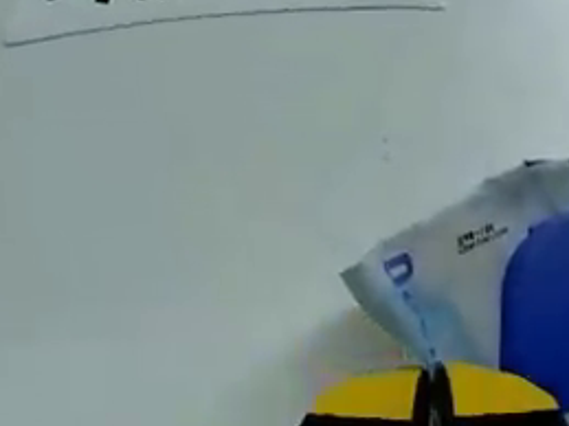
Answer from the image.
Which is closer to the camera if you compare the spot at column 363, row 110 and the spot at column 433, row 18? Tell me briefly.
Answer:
Should be the spot at column 363, row 110.
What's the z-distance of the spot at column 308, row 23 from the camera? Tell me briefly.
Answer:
That's 25.2 cm.
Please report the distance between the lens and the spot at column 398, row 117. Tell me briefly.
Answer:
The camera is 22.4 cm from the spot at column 398, row 117.
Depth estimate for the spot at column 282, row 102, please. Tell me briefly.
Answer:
I'd estimate 21.5 cm.
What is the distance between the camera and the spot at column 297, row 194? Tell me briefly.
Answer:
Looks like 18.9 cm.
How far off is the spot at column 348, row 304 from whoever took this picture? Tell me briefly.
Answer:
Close to 16.7 cm.
